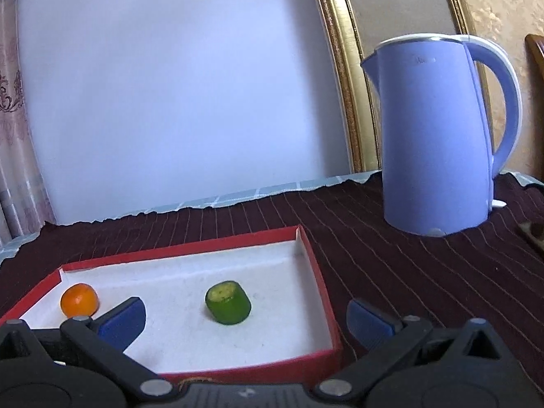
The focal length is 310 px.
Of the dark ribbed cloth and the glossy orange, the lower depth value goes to the dark ribbed cloth.
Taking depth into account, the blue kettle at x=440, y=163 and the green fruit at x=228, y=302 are 10 inches apart.
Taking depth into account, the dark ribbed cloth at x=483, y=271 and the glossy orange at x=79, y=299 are 16 inches apart.
